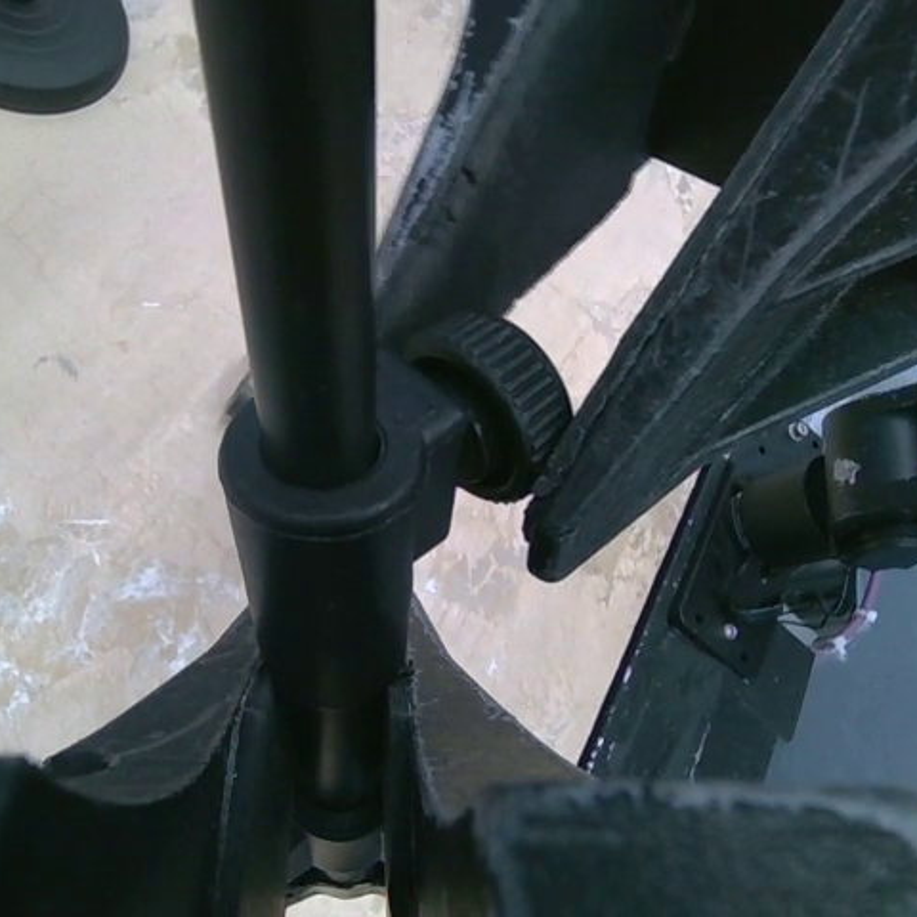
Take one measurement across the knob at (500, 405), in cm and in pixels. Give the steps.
Physical size ~ 2.0 cm
Edge pixels: (460, 315), (534, 480)
Apparent size = sqrt((534 - 460)**2 + (480 - 315)**2) = 181 px
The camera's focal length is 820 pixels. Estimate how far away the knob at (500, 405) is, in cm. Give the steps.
Depth = focal length * physical size / apparent size = 820 * 2.0 / 181 = 9.1 cm
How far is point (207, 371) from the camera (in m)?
0.41
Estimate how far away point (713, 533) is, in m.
0.52
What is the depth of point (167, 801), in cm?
5.5
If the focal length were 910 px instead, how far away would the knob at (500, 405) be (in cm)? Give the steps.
Depth = focal length * physical size / apparent size = 910 * 2.0 / 181 = 10.1 cm
